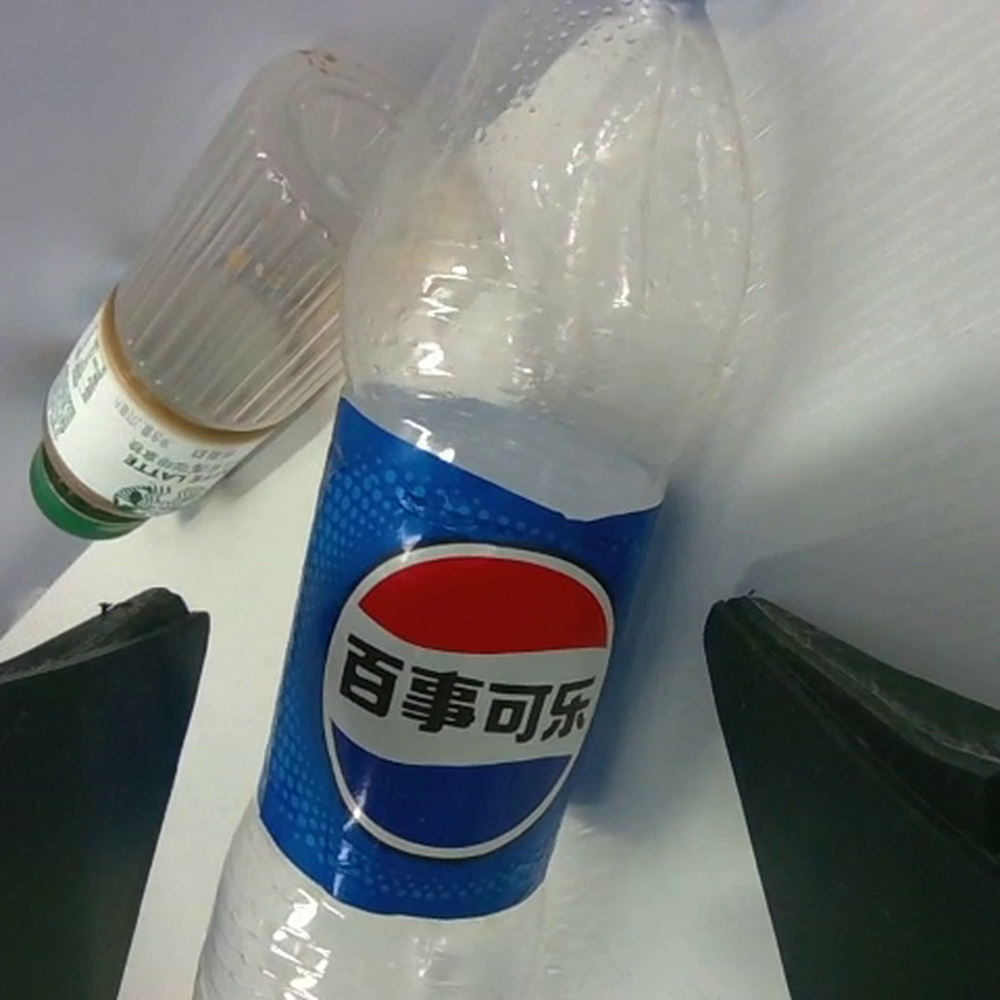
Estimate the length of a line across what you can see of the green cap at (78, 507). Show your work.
True size ~ 2.9 cm
Endpoints: (30, 472), (119, 537)
Size in pixels = sqrt((119 - 30)**2 + (537 - 472)**2) = 110 px
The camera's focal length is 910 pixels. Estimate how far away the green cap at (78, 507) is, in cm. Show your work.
Distance = focal length * true size / size in pixels = 910 * 2.9 / 110 = 24.0 cm
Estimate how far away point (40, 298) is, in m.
0.216
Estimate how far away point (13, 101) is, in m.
0.160
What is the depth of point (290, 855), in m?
0.142
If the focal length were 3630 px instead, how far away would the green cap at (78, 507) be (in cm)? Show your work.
Distance = focal length * true size / size in pixels = 3630 * 2.9 / 110 = 95.7 cm
